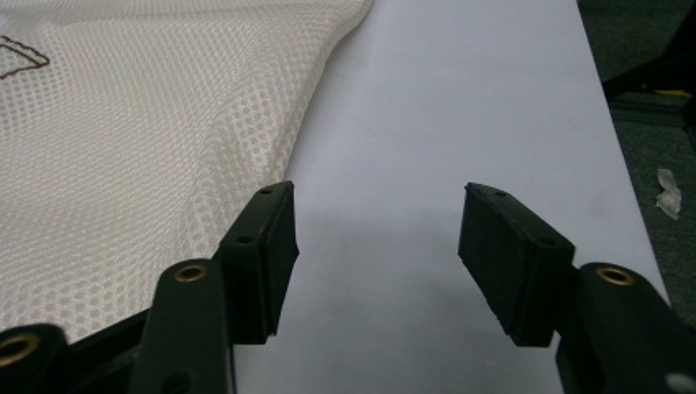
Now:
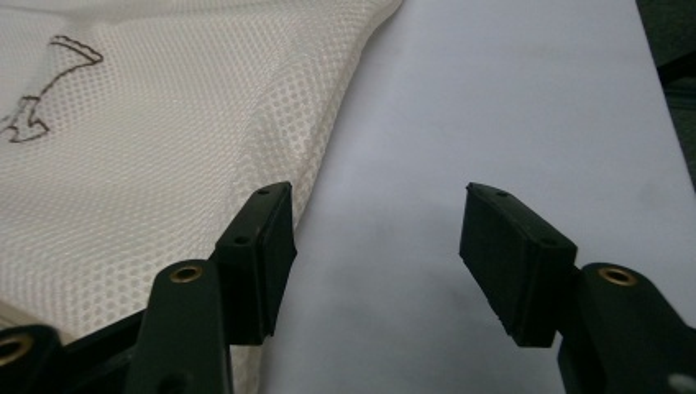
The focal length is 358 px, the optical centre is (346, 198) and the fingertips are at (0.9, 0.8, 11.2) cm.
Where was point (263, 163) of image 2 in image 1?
[222, 177]
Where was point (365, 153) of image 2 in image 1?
[330, 165]
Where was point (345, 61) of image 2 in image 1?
[309, 72]
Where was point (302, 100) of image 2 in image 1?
[264, 112]
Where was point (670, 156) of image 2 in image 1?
[616, 170]
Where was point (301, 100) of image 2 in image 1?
[263, 112]
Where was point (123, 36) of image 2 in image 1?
[73, 39]
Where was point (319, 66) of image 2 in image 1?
[282, 77]
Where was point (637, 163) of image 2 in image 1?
[588, 176]
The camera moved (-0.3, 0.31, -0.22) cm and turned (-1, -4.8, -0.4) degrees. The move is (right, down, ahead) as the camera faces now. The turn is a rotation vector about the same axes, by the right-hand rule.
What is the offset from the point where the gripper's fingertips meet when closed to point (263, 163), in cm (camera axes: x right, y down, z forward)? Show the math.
Match in image 1: (222, 177)
Lens distortion: small
Without the rotation = (222, 177) rotated by (1, 4.8, 0.4) degrees = (255, 171)
Shift in x = 255 − 263 = -8 px, too small to triangulate
Depth ≈ 15.5 cm
Right of the camera = (x − centre x) × depth / focal length = (263 − 346) × 15.5 / 358 = -3.6 cm
Down from the camera = (y − centre y) × depth / focal length = (163 − 198) × 15.5 / 358 = -1.5 cm
From the fingertips = (right, down, depth) − fingertips = (-3.6, -1.5, 15.5) − (0.9, 0.8, 11.2) = (-4.5, -2.3, 4.3) cm
Is that point where the fingertips would close? no
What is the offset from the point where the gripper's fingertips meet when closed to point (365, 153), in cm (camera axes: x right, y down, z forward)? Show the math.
Match in image 1: (330, 165)
Lens distortion: small
Without the rotation = (330, 165) rotated by (1, 4.8, 0.4) degrees = (360, 159)
Shift in y = 159 − 153 = 6 px, too small to triangulate
Depth ≈ 16.6 cm
Right of the camera = (x − centre x) × depth / focal length = (365 − 346) × 16.6 / 358 = 0.9 cm
Down from the camera = (y − centre y) × depth / focal length = (153 − 198) × 16.6 / 358 = -2.1 cm
From the fingertips = (right, down, depth) − fingertips = (0.9, -2.1, 16.6) − (0.9, 0.8, 11.2) = (0.0, -2.9, 5.4) cm
Is that point where the fingertips would close? no
